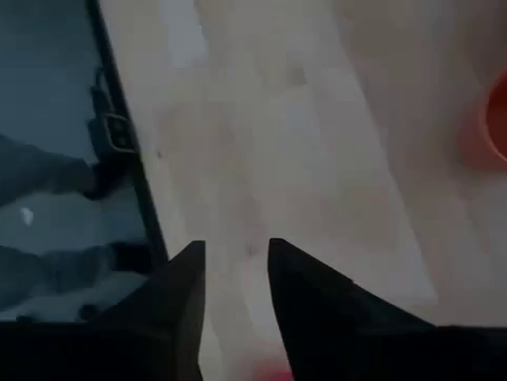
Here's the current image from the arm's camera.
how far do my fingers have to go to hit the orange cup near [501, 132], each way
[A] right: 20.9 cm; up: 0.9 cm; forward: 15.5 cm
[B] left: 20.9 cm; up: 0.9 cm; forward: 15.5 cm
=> A
